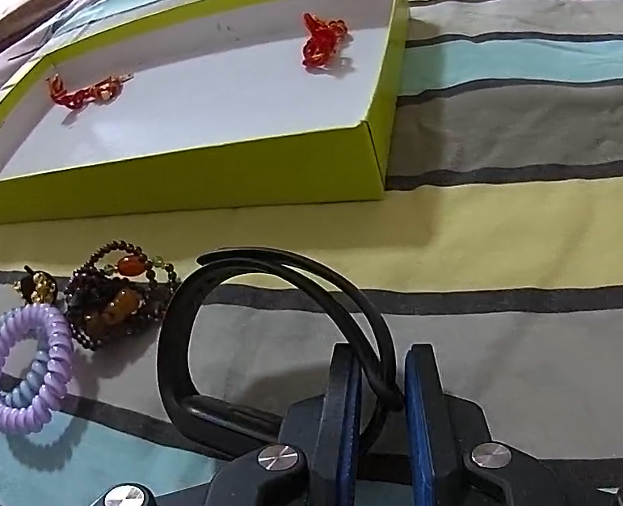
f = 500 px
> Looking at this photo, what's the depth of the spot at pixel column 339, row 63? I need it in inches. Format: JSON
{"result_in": 9.4}
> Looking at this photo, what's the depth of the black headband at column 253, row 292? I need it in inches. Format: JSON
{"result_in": 6.6}
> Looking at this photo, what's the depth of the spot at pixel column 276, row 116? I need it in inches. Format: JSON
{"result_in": 8.9}
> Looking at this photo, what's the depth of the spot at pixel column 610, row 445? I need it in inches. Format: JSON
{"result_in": 4.0}
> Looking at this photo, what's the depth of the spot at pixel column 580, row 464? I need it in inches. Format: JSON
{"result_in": 4.0}
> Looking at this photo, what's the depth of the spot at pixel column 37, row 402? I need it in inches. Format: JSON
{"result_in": 5.7}
